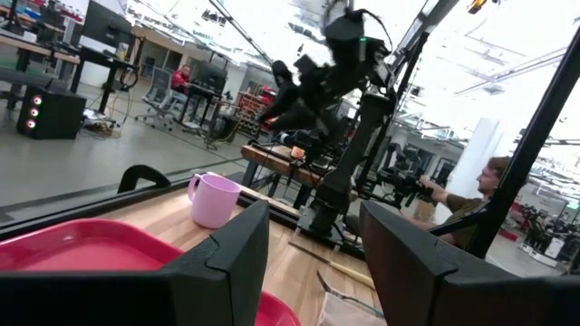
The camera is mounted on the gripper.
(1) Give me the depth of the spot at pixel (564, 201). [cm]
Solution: 396.1 centimeters
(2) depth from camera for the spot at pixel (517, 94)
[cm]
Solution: 394.0 centimeters
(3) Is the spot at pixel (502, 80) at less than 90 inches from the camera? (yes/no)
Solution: No
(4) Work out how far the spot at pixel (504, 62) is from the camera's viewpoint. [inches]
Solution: 150.8 inches
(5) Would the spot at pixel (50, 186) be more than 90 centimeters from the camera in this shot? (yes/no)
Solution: Yes
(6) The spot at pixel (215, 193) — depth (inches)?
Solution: 22.9 inches
